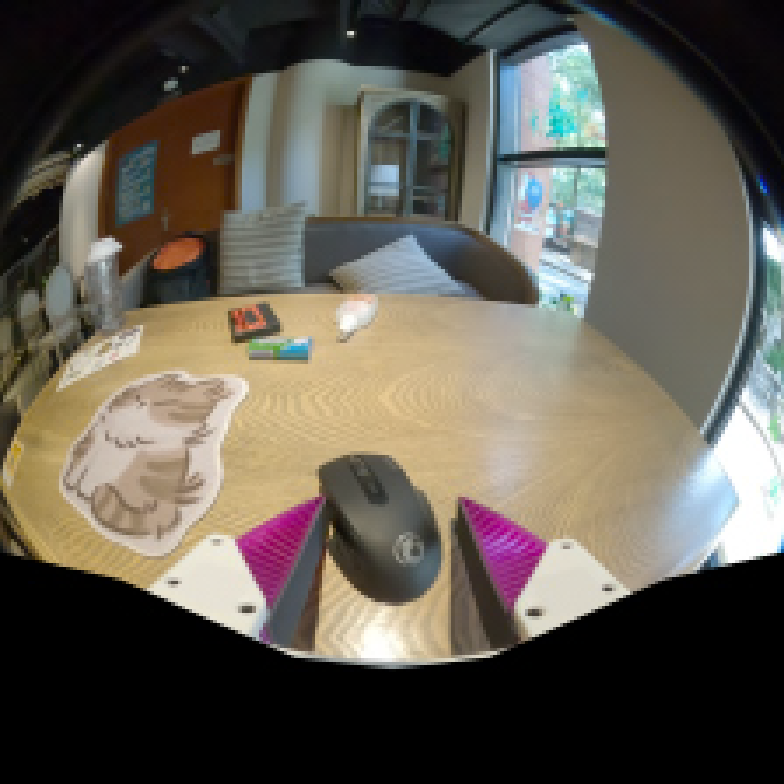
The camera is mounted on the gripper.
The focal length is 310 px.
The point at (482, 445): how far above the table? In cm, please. Its height is 0.0 cm.
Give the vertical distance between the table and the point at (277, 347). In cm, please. It's 1.7 cm up.
